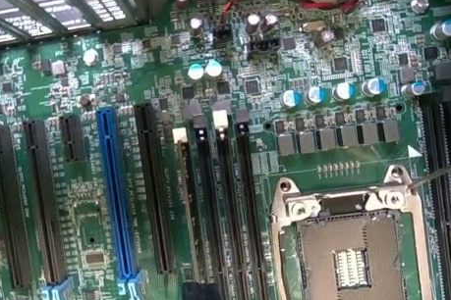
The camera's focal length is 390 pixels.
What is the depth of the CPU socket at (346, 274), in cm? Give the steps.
Actual span ~ 7.8 cm
Opposite edges: (276, 281), (429, 266)
Span in pixels = sqrt((429 - 276)**2 + (281 - 266)**2) = 154 px
Distance = focal length * actual span / span in pixels = 390 * 7.8 / 154 = 19.8 cm
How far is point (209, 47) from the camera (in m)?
0.205
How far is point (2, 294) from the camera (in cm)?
22.1
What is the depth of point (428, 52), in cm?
19.4
